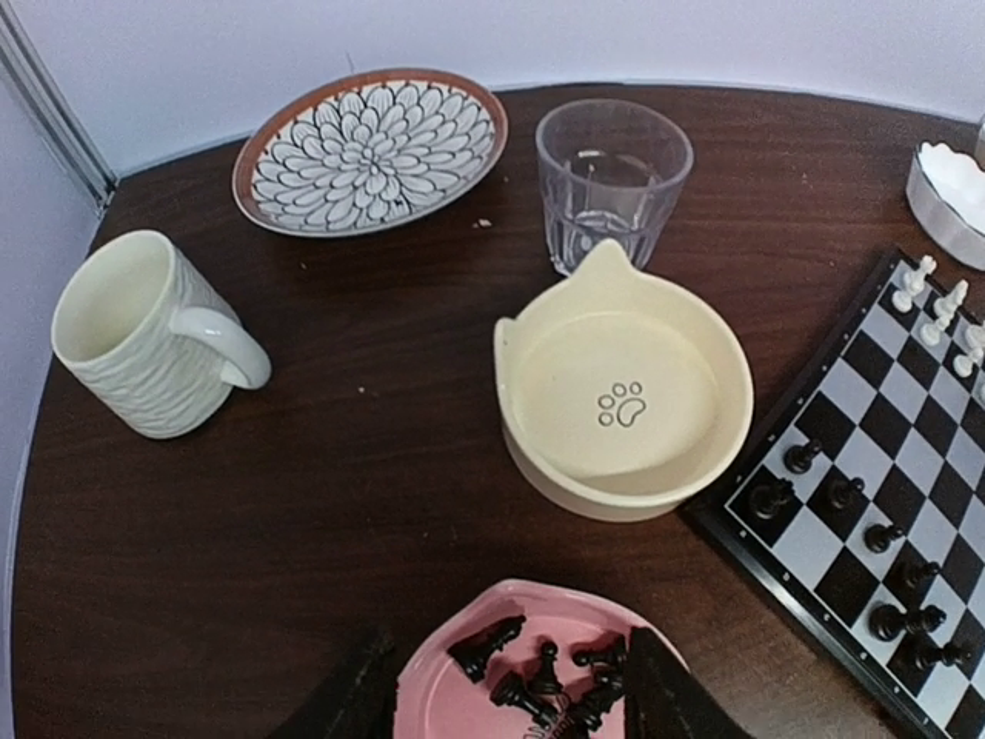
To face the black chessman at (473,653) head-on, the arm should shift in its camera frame down.
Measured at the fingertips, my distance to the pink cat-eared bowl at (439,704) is 5.6 inches.
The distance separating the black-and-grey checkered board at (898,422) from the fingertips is 11.0 inches.
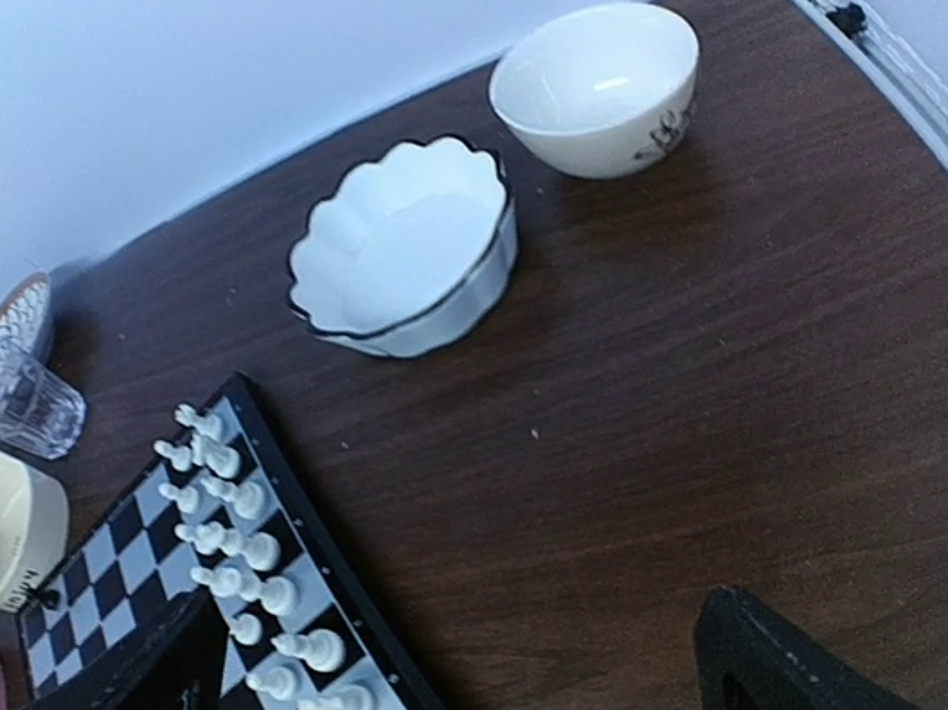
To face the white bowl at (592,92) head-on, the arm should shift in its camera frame up.
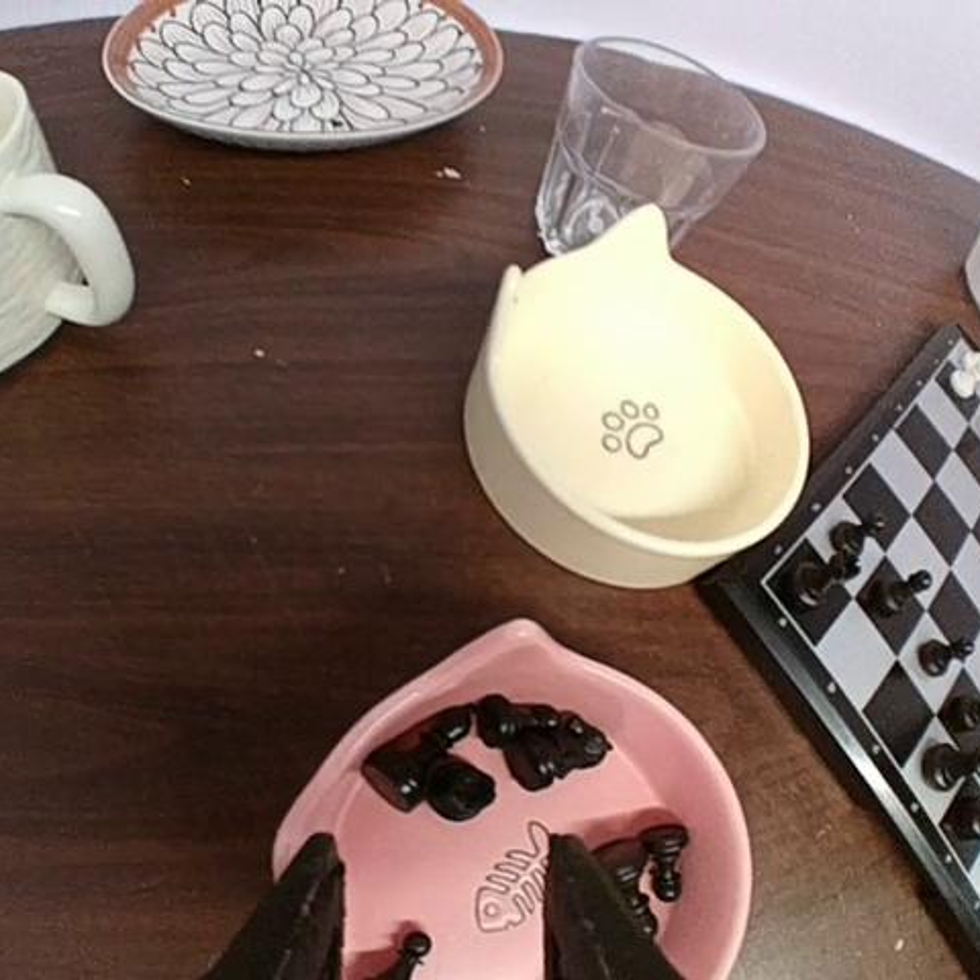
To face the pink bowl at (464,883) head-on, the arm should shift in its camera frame down.
